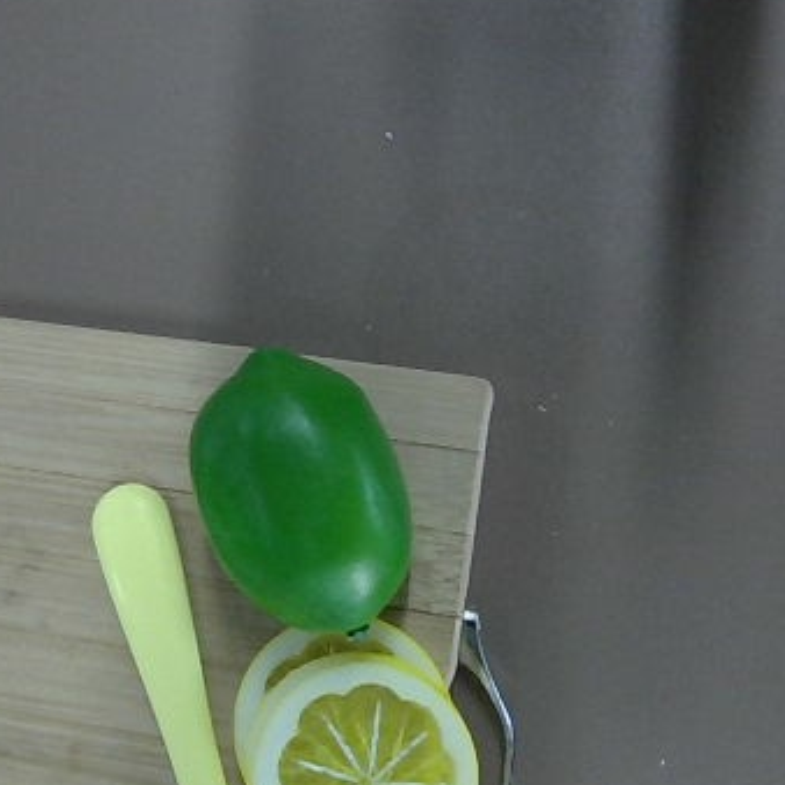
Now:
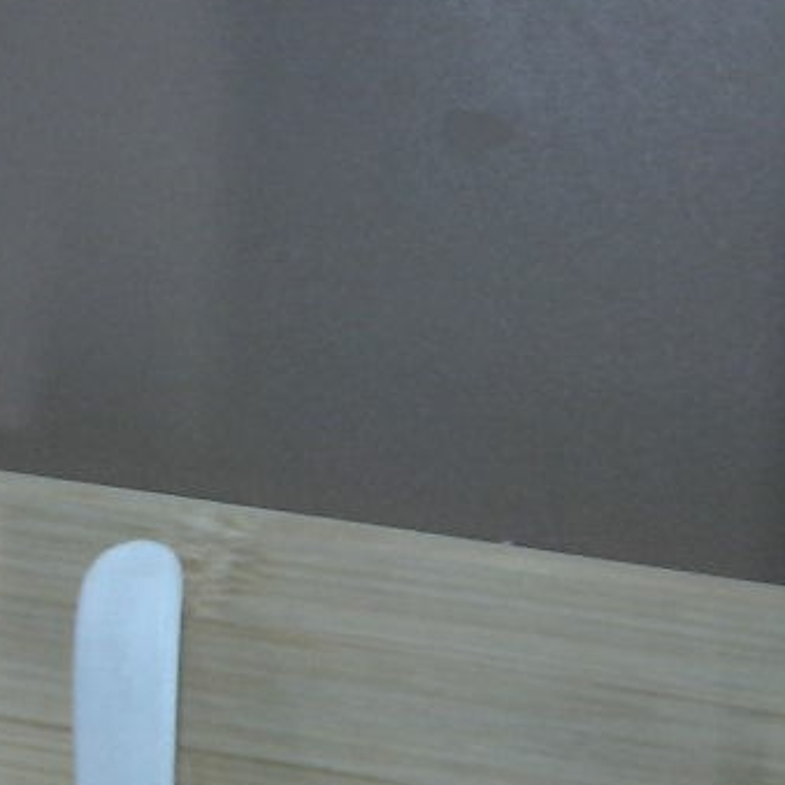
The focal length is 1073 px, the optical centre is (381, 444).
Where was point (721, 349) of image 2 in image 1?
[177, 207]
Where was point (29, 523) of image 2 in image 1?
out of view
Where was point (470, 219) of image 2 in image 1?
[32, 133]
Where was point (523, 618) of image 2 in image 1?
[30, 357]
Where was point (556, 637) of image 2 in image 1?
[48, 368]
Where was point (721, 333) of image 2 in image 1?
[178, 197]
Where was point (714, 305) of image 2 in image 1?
[174, 180]
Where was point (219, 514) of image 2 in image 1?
out of view
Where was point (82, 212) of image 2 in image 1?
out of view
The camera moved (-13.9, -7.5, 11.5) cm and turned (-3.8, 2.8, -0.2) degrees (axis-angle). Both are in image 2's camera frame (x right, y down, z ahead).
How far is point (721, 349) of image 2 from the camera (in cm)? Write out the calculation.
Match in image 1: (177, 207)
Lens distortion: small
With the camera's turn undone = (177, 207) rotated by (3.8, -2.8, 0.2) degrees = (119, 127)
Shift in x = 119 - 721 = -602 px
Pixels from centre = 119 - 381 = -262 px
Depth = (focal length * move right - pixels from centre * move ahead) / shift = (1073 * (-13.9) - (-262) * 11.5) / (-602) = (-14914.7 - (-3013)) / (-602) = -11901.7 / (-602) = 19.8 cm
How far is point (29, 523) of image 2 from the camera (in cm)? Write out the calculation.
Match in image 1: out of view, so can't triangulate
Depth by eye ≈ 19.0 cm
